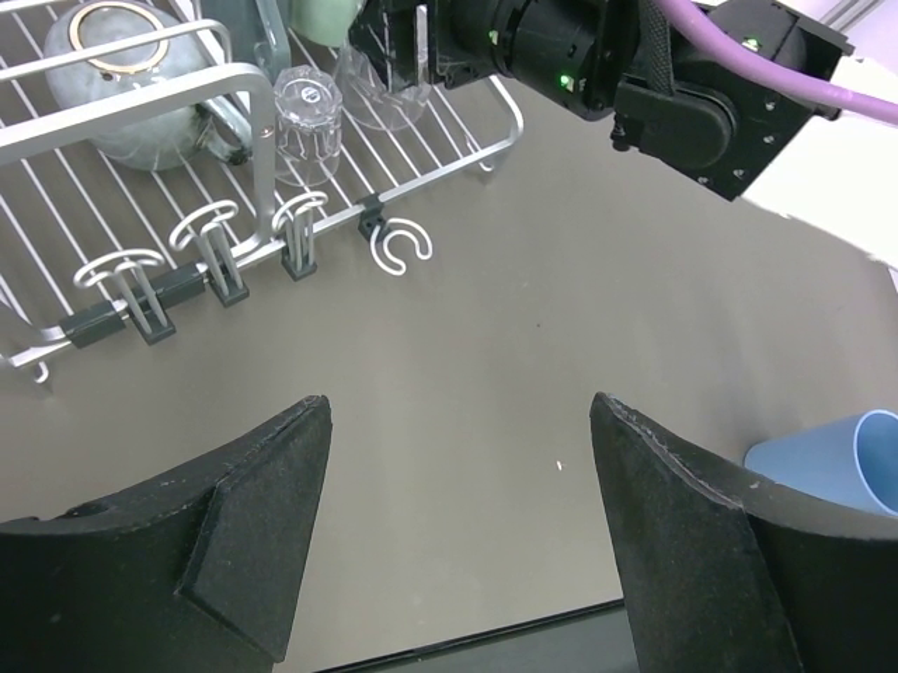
If this photo were rotated 90 degrees clockwise, would the blue tumbler at <843, 461> be below or above the mug at <160, 143>?
[A] below
[B] above
Answer: A
If the blue tumbler at <843, 461> started tipping sideways toward the mug at <160, 143>, which side of the blue tumbler at <843, 461>, right or left as the camera sees it, would need a brace?
[A] left
[B] right
Answer: A
Measuring distance in pixels from the image's bottom edge, which of the mug at <160, 143> or the blue tumbler at <843, 461> is farther?
[A] the blue tumbler
[B] the mug
Answer: B
